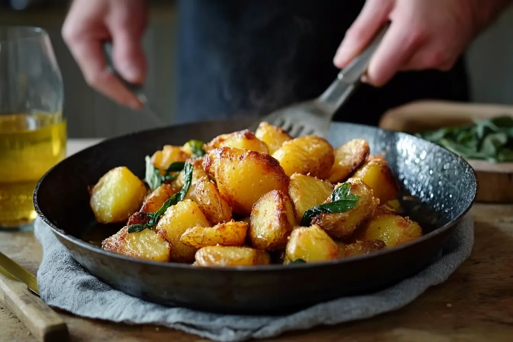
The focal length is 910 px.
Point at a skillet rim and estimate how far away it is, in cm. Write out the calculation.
Pixel: (254, 267)
Edges: (38, 215), (469, 209)
Size in the image = √((469 - 38)² + (215 - 209)²) = 431 px
Physical size ≈ 25.7 cm
Depth = focal length × physical size / size in the image = 910 × 25.7 / 431 = 54.3 cm
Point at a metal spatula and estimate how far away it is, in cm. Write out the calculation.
Pixel: (325, 102)
Edges: (254, 131), (388, 25)
Size in the image = √((388 - 254)² + (131 - 25)²) = 171 px
Physical size ≈ 15.0 cm
Depth = focal length × physical size / size in the image = 910 × 15.0 / 171 = 79.8 cm
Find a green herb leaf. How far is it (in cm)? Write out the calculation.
Pixel: (166, 203)
Edges: (137, 232), (193, 167)
Size in the image = √((193 - 137)² + (232 - 167)²) = 86 px
Physical size ≈ 6.1 cm
Depth = focal length × physical size / size in the image = 910 × 6.1 / 86 = 64.5 cm
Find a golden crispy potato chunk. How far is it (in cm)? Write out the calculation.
Pixel: (244, 176)
Edges: (203, 164), (287, 188)
Size in the image = √((287 - 203)² + (188 - 164)²) = 87 px
Physical size ≈ 5.9 cm
Depth = focal length × physical size / size in the image = 910 × 5.9 / 87 = 61.7 cm
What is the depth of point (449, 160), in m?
0.693
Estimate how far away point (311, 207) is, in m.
0.608
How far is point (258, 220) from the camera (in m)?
0.588
